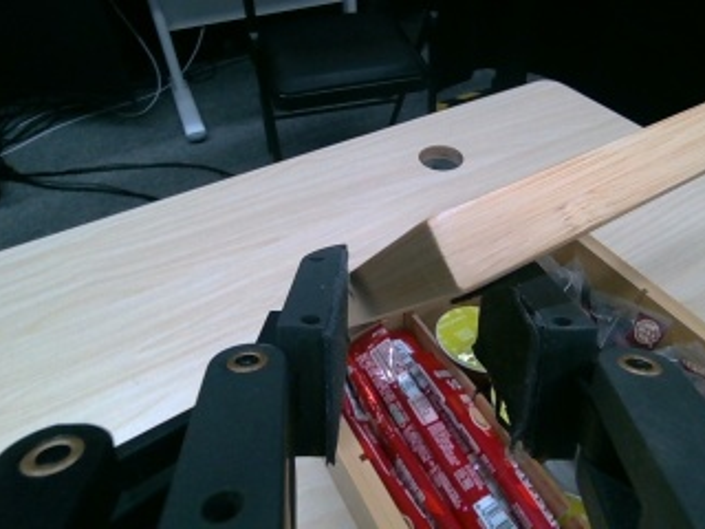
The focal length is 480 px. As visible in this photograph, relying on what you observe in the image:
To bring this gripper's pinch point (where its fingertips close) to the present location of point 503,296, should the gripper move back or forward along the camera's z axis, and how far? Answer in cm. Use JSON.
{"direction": "back", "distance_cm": 2.8}

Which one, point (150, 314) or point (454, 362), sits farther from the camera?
point (150, 314)

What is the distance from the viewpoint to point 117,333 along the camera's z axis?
15.11 inches

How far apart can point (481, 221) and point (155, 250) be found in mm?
425

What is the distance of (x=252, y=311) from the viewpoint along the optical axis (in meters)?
0.392

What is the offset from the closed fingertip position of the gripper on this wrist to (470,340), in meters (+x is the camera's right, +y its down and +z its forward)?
(0.053, 0.037, 0.161)

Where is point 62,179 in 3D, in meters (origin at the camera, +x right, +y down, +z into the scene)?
(-0.937, -0.275, 1.592)

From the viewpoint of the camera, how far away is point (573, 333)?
0.231 ft

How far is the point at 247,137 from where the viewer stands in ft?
5.660

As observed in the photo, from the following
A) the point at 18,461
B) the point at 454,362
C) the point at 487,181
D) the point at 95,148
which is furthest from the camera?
the point at 95,148

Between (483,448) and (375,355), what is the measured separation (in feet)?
0.253

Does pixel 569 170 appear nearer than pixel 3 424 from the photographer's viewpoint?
Yes

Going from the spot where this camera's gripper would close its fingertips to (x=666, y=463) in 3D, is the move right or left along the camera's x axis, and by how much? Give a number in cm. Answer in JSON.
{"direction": "right", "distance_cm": 1.8}

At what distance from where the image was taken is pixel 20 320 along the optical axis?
1.306 feet

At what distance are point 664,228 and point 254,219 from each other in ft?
1.288

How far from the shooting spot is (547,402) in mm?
74

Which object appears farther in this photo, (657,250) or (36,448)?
(657,250)

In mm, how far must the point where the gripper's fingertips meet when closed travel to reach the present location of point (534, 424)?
44

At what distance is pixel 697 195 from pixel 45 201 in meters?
1.673

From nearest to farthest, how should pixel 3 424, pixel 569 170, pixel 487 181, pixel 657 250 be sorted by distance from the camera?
1. pixel 569 170
2. pixel 3 424
3. pixel 657 250
4. pixel 487 181

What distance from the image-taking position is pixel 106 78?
5.267ft

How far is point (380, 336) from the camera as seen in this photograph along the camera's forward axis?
28.3 centimetres

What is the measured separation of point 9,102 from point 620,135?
219.3 cm

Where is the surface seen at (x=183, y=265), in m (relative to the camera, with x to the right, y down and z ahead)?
(-0.149, 0.001, 0.432)

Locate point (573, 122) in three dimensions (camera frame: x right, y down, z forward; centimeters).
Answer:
(27.3, -17.5, 57.4)

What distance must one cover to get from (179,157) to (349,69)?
780 millimetres

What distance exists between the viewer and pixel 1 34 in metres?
1.530
